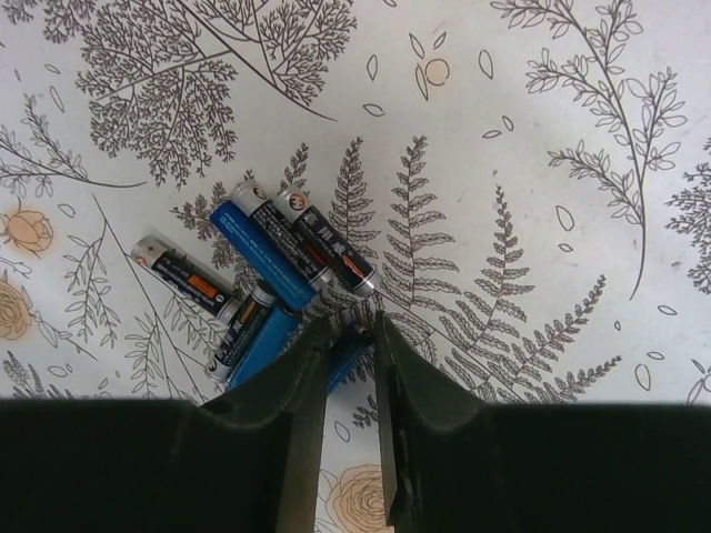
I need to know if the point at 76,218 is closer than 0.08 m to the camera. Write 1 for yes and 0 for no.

0

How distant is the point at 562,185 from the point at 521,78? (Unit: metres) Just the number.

0.034

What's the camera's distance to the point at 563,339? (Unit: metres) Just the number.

0.142

